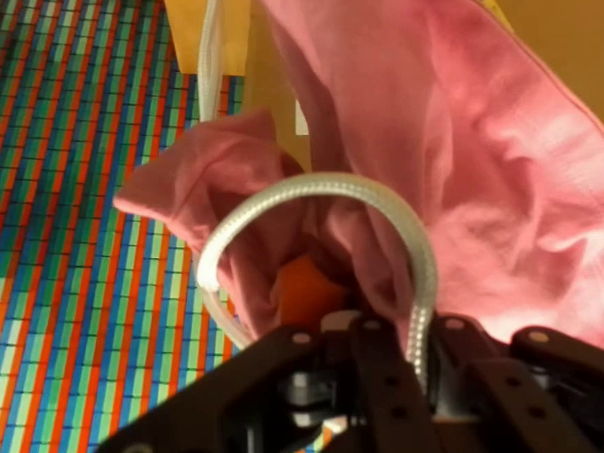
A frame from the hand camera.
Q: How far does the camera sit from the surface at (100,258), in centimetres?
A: 84.1 centimetres.
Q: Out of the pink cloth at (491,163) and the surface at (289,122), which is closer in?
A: The pink cloth at (491,163).
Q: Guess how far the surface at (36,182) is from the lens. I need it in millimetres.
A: 871 millimetres.
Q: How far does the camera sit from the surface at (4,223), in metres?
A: 0.850 metres.
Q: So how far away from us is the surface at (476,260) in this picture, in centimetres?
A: 16.3 centimetres.
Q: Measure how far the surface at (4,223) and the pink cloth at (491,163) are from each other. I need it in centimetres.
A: 88.9 centimetres.
